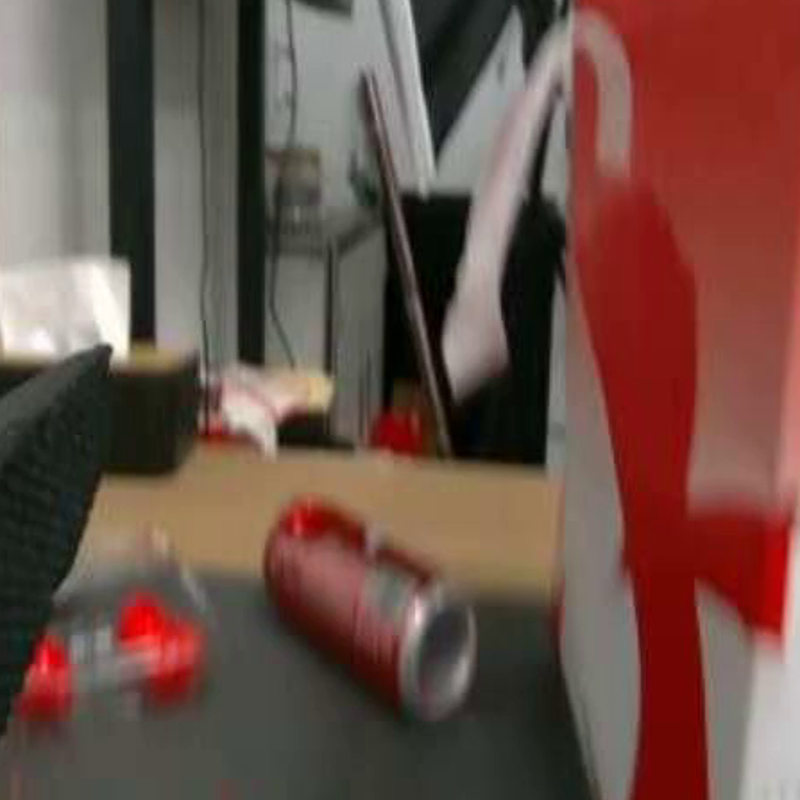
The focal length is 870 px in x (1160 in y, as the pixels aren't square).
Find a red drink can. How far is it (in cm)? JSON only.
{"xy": [367, 602], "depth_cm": 46.7}
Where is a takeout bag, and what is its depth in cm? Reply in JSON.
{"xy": [714, 405], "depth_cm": 23.8}
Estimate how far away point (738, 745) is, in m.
0.226
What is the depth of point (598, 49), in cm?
31.6
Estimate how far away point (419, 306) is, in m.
2.673
